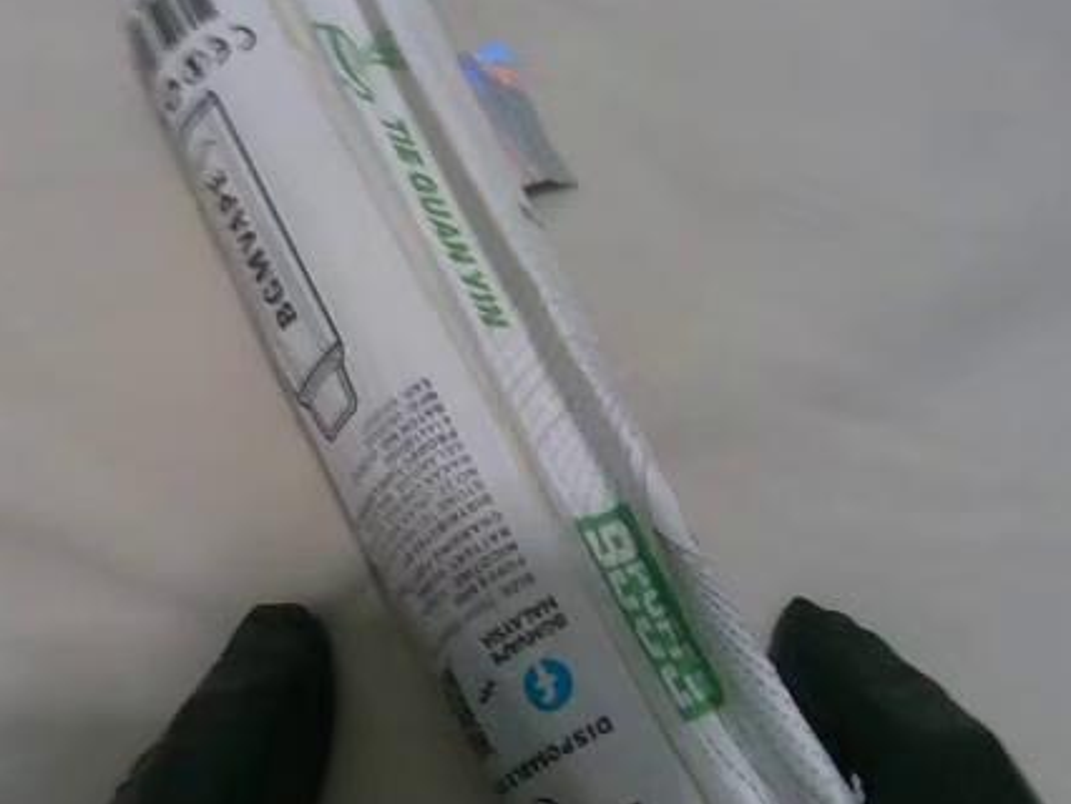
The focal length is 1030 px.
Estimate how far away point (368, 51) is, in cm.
11.2
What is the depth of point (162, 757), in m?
0.075
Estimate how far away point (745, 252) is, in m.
0.129
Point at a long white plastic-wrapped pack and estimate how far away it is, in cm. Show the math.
Pixel: (438, 430)
Endpoints: (344, 511), (601, 372)
Apparent span = √((601 − 344)² + (511 − 372)²) = 292 px
Actual span ≈ 2.8 cm
Distance = focal length × actual span / apparent span = 1030 × 2.8 / 292 = 9.9 cm
